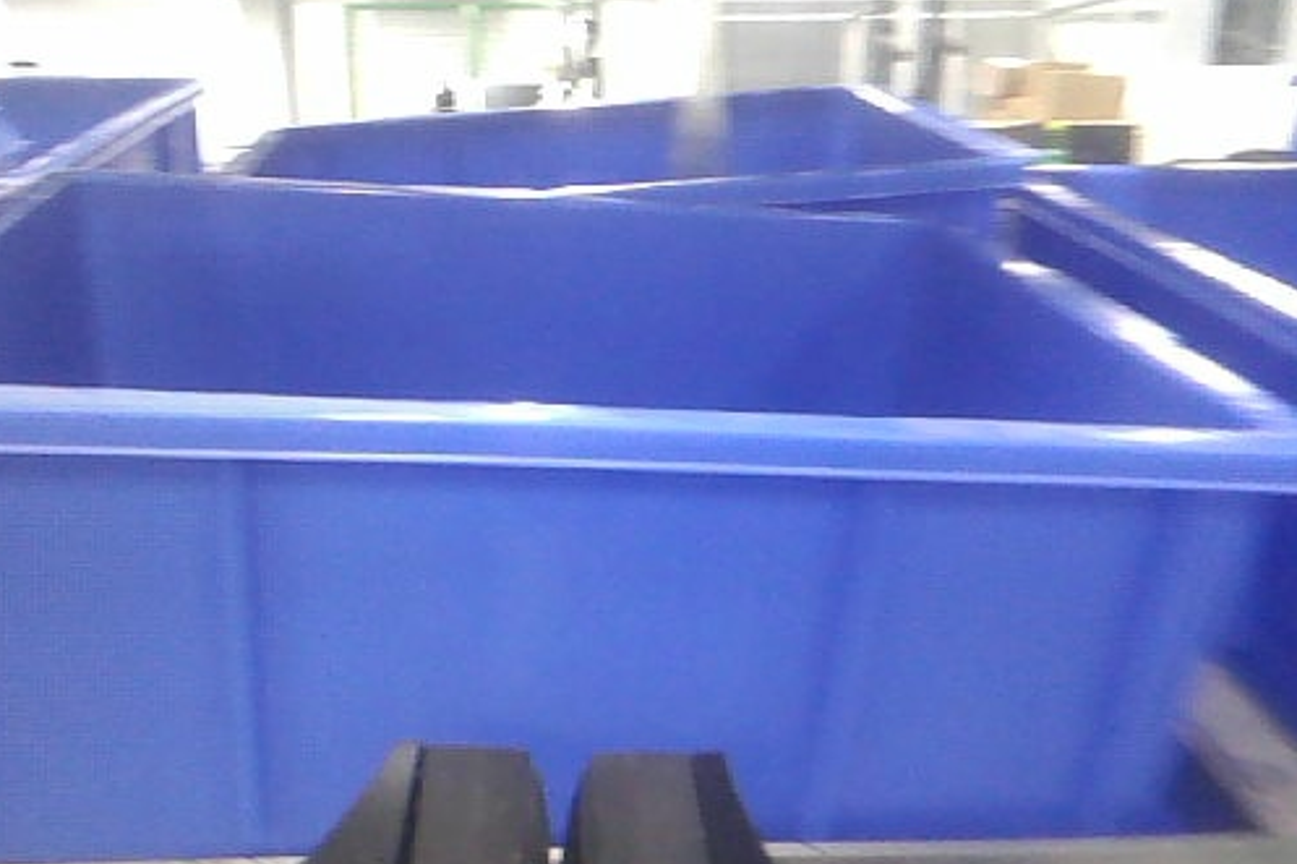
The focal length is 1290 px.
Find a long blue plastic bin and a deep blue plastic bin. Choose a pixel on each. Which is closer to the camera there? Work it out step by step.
Long blue plastic bin: at (1295, 319), depth ~ 49.9 cm
Deep blue plastic bin: at (797, 147), depth ~ 100.4 cm
Compare the depths: 49.9 < 100.4
Closer: long blue plastic bin
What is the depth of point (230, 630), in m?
0.401
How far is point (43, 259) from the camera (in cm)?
61.1
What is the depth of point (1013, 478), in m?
0.396
